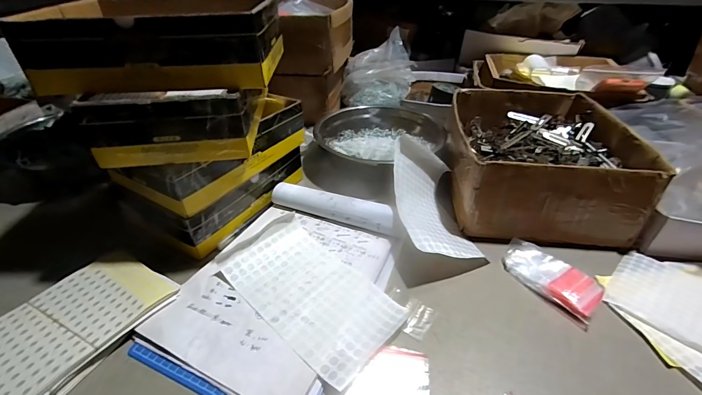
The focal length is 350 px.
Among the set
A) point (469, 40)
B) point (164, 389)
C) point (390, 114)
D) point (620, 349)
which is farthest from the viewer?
point (469, 40)

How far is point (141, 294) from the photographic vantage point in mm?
407

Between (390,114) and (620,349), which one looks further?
(390,114)

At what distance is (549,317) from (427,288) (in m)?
0.142

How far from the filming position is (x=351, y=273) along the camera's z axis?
454mm

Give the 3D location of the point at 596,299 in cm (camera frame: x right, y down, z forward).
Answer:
(29.6, 12.3, 41.9)

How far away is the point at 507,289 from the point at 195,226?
408 millimetres

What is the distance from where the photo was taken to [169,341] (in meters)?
0.373

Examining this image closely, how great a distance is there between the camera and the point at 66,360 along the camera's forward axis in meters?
0.340

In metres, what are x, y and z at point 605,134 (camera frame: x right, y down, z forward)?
(0.430, -0.107, 0.590)

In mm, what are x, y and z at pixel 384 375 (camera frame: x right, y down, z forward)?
(33, 177, 348)

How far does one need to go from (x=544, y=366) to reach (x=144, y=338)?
42.7cm

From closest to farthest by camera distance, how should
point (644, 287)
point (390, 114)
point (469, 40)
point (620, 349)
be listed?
point (620, 349) → point (644, 287) → point (390, 114) → point (469, 40)

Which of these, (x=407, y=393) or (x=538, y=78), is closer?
(x=407, y=393)

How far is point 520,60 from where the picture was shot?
0.869 meters

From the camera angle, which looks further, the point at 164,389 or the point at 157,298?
the point at 157,298

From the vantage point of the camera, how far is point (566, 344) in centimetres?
38.2

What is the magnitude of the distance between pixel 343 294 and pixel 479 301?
0.167 metres

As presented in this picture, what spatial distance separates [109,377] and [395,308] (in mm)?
306

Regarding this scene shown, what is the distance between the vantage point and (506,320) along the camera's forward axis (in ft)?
1.324

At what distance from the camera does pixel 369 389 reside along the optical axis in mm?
338

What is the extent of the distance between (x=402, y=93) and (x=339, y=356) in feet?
2.155

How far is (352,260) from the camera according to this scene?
475 mm
